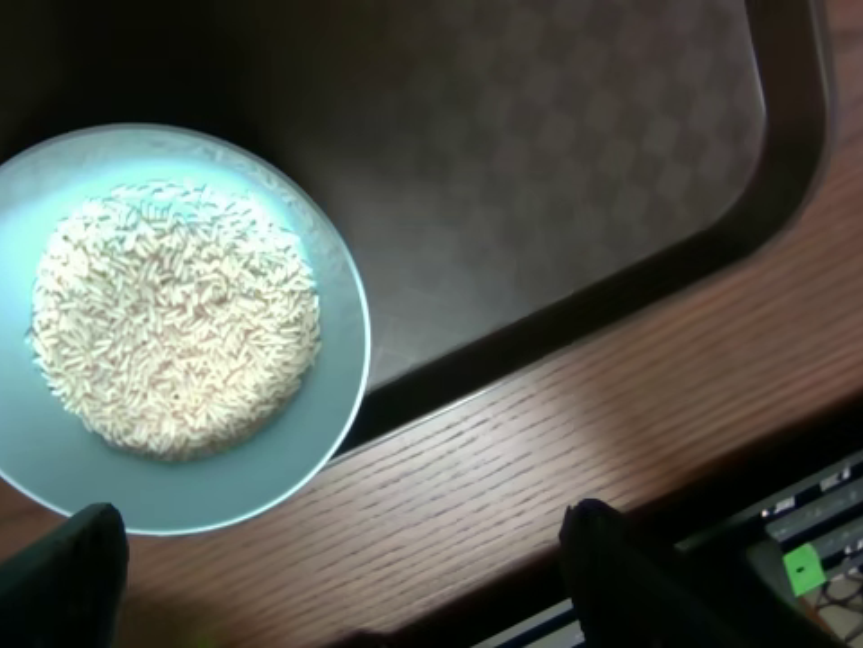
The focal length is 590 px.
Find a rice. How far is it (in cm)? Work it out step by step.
Location: (175, 339)
Edges: (34, 306), (318, 336)
Span in the image = √((318 - 34)² + (336 - 306)²) = 286 px
Physical span ≈ 9.3 cm
Distance = focal length · physical span / span in the image = 590 · 9.3 / 286 = 19.2 cm
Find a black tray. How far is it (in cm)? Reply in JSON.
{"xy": [554, 152], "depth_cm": 20.4}
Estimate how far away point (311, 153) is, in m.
0.195
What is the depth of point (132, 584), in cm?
24.0
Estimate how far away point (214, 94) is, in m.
0.186
